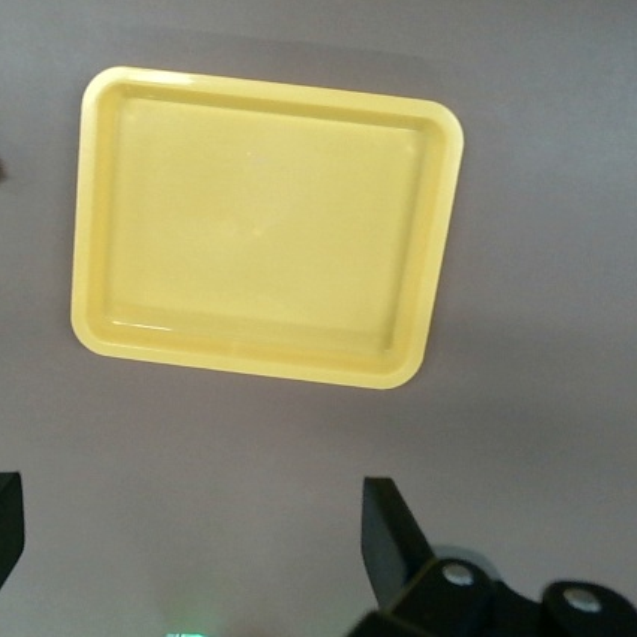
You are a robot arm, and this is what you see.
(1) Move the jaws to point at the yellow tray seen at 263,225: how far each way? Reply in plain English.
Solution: In its own frame, the gripper should go toward the yellow tray seen at 263,225 by 4.0 cm to the right and 6.7 cm up.
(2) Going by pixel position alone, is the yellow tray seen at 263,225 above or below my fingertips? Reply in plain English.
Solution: The yellow tray seen at 263,225 appears above the fingertips in the picture.
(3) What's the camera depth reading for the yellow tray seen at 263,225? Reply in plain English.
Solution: The range from the camera to the yellow tray seen at 263,225 is 55.4 cm.
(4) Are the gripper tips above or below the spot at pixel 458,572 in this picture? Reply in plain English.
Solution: In the picture, the gripper tips are above the spot at pixel 458,572.
